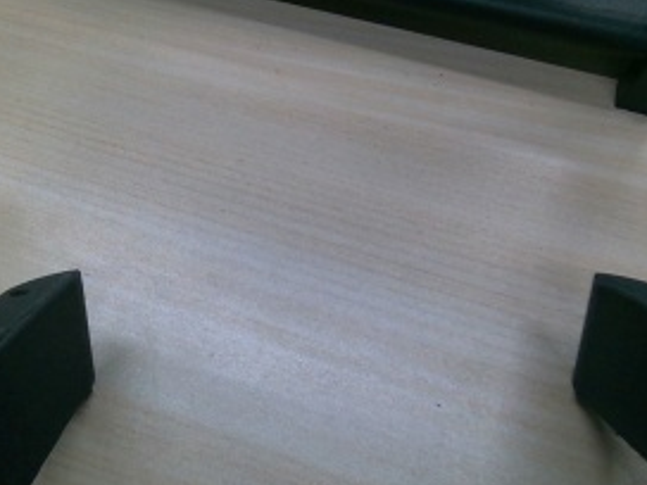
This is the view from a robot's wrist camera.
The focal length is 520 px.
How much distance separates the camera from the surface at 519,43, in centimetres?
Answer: Approximately 13.9 centimetres.
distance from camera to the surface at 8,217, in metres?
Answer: Approximately 0.112 metres.
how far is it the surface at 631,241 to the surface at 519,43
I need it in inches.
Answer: Approximately 2.3 inches.
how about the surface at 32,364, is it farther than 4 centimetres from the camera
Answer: Yes.
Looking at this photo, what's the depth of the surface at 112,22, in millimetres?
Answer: Approximately 145 millimetres.
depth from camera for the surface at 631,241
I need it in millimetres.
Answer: Approximately 120 millimetres.
